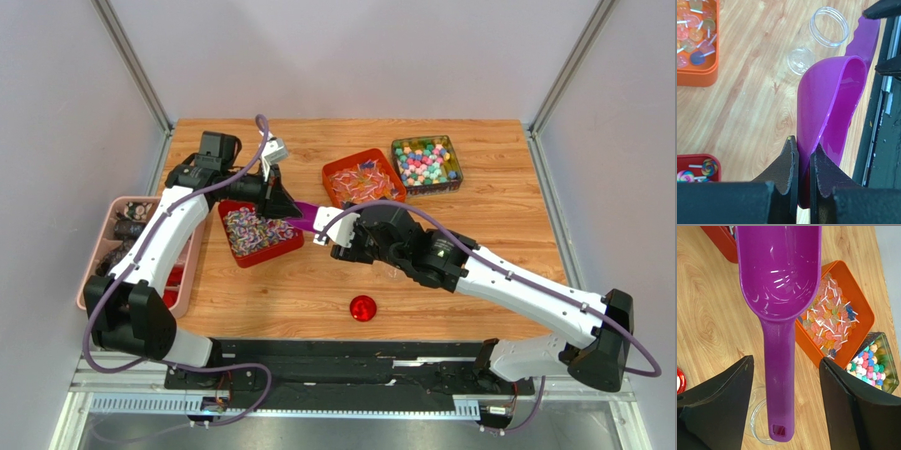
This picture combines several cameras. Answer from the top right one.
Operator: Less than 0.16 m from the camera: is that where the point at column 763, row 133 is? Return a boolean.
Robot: False
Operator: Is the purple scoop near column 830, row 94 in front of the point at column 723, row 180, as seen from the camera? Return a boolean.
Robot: True
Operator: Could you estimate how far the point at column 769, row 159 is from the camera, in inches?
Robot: Approximately 14.6 in.
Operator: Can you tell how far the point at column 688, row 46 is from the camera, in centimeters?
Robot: Approximately 36.9 cm.
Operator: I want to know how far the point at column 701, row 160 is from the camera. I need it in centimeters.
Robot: Approximately 32.9 cm.
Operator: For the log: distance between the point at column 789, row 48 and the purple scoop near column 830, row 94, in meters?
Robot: Approximately 0.343 m.
